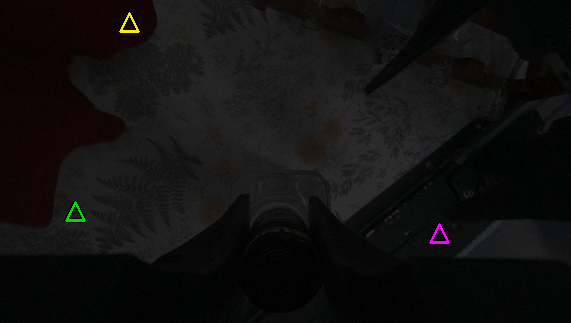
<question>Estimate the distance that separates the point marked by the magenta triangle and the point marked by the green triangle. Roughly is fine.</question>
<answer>483 mm.</answer>
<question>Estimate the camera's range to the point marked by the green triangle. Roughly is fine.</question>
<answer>327 mm.</answer>
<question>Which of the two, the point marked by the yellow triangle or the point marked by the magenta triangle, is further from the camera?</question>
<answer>The point marked by the magenta triangle.</answer>
